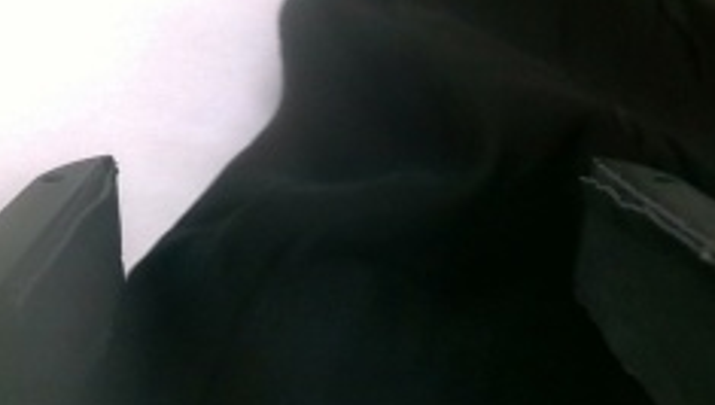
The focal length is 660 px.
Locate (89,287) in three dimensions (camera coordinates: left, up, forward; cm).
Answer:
(3.3, -1.0, 7.9)

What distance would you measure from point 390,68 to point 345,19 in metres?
0.011

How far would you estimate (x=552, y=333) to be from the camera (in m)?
0.094

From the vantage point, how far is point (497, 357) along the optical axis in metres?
0.092

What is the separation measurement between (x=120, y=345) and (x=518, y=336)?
0.176 feet

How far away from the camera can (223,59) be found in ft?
0.462

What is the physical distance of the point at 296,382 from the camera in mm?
87

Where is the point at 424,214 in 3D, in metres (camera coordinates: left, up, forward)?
(-0.009, -0.002, 0.092)

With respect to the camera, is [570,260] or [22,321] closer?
[22,321]

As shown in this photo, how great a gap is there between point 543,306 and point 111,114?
0.304ft

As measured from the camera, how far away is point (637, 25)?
0.331 ft

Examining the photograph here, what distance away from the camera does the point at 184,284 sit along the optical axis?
9.0 cm

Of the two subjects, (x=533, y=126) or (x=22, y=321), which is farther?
(x=533, y=126)

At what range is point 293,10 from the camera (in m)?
0.107

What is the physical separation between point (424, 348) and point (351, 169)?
0.089 ft

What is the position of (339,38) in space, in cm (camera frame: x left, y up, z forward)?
(0.3, 2.5, 10.0)

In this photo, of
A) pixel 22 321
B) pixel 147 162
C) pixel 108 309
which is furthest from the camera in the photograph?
pixel 147 162

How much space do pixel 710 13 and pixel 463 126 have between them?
41 mm

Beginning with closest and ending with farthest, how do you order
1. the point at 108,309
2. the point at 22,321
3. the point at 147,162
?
the point at 22,321, the point at 108,309, the point at 147,162

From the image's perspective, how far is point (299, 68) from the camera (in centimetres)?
10.5

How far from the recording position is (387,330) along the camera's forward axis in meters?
0.091

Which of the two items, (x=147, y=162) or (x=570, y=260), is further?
(x=147, y=162)
